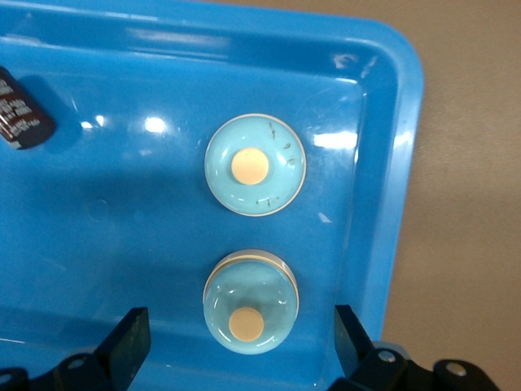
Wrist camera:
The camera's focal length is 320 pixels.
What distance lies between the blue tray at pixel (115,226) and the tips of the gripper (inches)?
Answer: I'd put it at 4.5 in.
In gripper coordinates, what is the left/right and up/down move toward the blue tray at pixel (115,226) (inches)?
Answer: Shift 3.6 in to the left and 1.3 in up.
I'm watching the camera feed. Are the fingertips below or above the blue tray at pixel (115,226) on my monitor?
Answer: In the image, the fingertips are below the blue tray at pixel (115,226).
